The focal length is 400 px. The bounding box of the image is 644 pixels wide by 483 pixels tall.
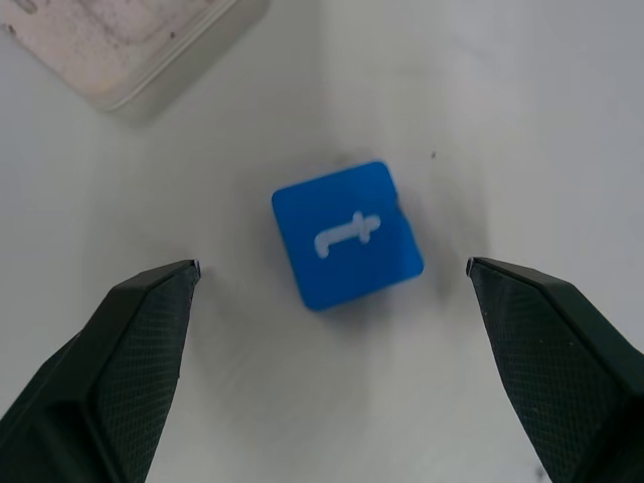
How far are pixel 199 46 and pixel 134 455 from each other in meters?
0.107

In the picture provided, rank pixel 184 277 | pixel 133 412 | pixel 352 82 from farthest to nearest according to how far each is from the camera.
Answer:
pixel 352 82 > pixel 184 277 > pixel 133 412

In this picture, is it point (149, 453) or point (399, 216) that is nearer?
point (149, 453)

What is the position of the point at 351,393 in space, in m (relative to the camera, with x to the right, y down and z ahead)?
(0.009, 0.040, 0.105)

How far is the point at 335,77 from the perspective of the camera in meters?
0.122

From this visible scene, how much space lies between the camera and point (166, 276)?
0.083 m

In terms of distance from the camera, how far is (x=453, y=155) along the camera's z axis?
0.119 meters

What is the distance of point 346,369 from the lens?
10.6cm

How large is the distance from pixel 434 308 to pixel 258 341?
49mm

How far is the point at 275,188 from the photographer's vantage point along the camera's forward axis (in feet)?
0.376

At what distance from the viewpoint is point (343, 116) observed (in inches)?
4.74

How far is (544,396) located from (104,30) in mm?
133

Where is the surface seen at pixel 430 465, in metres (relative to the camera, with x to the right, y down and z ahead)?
(0.030, 0.060, 0.105)

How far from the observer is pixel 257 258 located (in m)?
0.109

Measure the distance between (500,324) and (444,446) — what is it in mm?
41

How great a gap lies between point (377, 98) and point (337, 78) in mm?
14

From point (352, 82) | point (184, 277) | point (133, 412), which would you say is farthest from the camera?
point (352, 82)

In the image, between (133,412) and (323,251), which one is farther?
(323,251)

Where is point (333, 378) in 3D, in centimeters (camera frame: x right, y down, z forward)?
(0.5, 3.6, 10.5)

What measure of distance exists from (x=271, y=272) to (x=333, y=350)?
27 millimetres

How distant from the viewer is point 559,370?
6.7cm

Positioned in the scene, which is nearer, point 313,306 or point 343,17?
point 313,306

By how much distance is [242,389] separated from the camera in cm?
10.2
